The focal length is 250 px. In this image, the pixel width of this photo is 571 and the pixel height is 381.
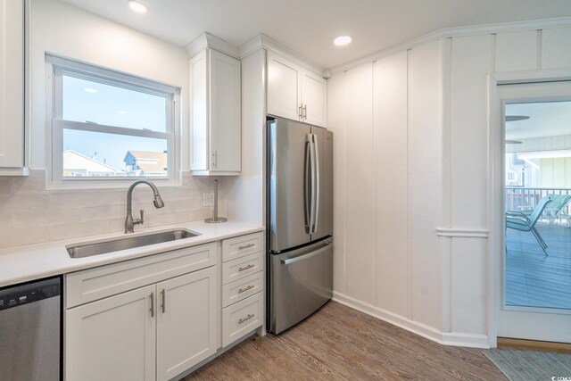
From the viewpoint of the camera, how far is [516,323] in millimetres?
2033

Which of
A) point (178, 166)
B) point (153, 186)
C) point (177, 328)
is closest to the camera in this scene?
point (177, 328)

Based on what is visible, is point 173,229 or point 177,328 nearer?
point 177,328

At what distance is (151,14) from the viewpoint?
1851mm

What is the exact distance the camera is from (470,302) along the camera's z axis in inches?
79.2

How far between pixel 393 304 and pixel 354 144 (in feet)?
5.29

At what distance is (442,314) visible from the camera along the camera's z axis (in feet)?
6.74

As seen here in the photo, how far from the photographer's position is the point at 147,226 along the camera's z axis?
214 cm

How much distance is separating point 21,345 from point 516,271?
10.7ft

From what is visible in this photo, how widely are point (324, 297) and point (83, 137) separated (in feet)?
8.51

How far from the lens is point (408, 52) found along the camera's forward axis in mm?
2236

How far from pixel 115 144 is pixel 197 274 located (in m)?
1.28

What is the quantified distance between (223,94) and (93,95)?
1.00 metres

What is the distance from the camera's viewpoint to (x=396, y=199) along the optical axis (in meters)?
2.33

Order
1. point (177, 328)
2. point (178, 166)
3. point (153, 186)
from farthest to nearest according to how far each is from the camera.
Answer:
point (178, 166) > point (153, 186) > point (177, 328)

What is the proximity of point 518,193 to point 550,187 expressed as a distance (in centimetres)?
25

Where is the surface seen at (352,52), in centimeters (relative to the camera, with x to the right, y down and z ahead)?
(66, -135, 242)

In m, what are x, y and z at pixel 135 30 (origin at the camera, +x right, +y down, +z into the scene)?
(-1.24, -1.32, 2.05)

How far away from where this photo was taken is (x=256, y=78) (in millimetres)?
2229

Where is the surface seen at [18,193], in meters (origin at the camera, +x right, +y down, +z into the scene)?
(-1.71, 0.02, 1.58)

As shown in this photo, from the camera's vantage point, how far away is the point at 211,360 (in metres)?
1.87

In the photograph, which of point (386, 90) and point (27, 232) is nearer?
point (27, 232)

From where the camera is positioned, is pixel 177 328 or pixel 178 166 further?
pixel 178 166
